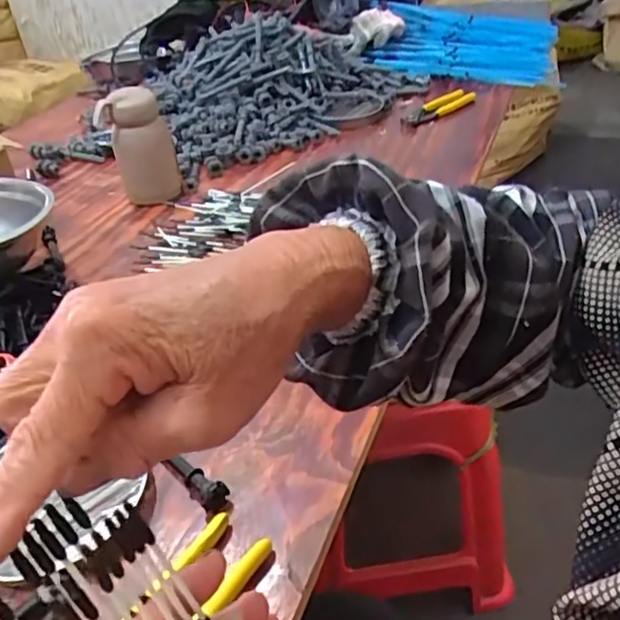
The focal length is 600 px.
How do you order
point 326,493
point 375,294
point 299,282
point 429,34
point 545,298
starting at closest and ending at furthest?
1. point 299,282
2. point 375,294
3. point 545,298
4. point 326,493
5. point 429,34

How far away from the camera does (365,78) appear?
1062 mm

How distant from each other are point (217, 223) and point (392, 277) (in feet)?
1.462

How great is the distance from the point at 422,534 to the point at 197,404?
942mm

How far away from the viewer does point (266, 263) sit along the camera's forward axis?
22.6 centimetres

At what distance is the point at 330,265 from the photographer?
0.772 ft

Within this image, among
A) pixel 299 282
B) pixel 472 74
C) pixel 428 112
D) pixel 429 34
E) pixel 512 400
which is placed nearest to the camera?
pixel 299 282

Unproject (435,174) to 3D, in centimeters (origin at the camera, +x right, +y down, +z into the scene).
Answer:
(18.1, -19.5, 86.4)

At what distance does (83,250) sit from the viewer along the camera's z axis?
753 mm

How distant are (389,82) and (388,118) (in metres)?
0.093

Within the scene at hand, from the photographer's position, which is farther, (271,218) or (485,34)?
(485,34)

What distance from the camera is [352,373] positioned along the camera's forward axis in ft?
0.933

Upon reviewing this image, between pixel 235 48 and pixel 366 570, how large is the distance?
87.7 centimetres

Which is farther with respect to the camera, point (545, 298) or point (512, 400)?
point (512, 400)

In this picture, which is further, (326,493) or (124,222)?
(124,222)

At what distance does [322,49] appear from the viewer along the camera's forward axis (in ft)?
3.427

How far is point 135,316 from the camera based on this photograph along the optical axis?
0.641 feet

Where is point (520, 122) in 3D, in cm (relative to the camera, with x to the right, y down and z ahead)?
(72.1, -64.1, 205.1)

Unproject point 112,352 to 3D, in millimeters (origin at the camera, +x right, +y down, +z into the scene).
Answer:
(-63, 13, 190)

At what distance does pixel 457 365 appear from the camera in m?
0.305

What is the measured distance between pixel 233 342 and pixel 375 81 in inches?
37.55

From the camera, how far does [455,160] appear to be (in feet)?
2.873

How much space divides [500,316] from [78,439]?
0.648ft
